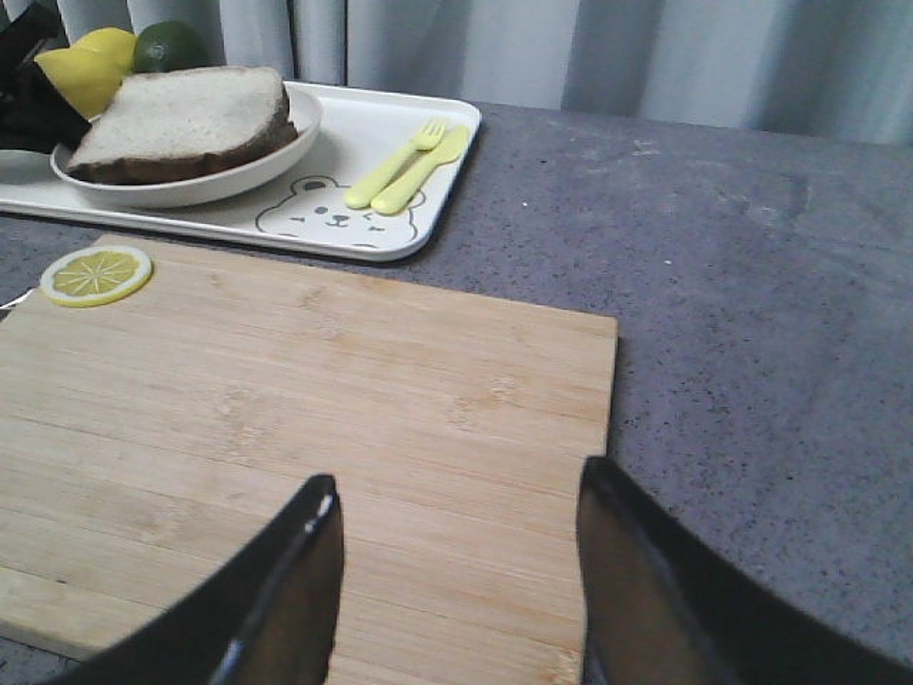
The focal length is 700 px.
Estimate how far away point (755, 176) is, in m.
0.580
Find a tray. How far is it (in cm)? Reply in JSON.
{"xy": [365, 124], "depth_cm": 63.0}
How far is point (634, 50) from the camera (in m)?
0.673
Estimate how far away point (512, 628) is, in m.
0.252
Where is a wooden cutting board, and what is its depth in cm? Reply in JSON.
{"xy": [173, 410], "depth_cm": 33.3}
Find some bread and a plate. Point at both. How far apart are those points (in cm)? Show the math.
Bread: at (186, 124), depth ≈ 49.4 cm
Plate: at (194, 191), depth ≈ 47.3 cm
Difference across the image ≈ 5.2 cm
Depth difference = 49.4 − 47.3 = 2.1 cm
Total distance = √(difference across the image² + depth difference²) = √(5.2² + 2.1²) = 5.6 cm
